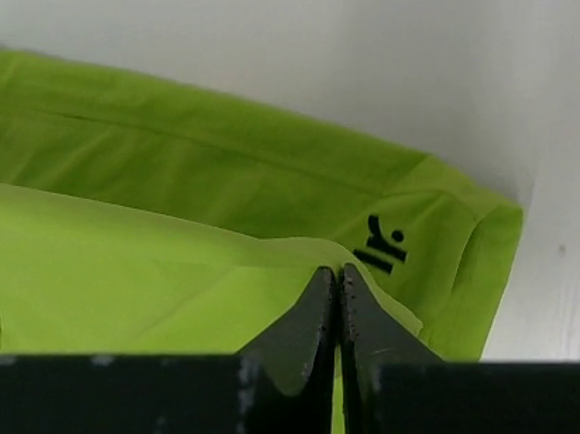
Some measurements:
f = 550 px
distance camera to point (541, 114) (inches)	11.6
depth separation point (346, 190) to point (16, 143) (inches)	2.5
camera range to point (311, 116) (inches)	13.7
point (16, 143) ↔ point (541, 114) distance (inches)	13.6
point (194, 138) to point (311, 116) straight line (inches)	3.0
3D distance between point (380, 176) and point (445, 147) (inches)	1.7
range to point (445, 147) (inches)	12.4
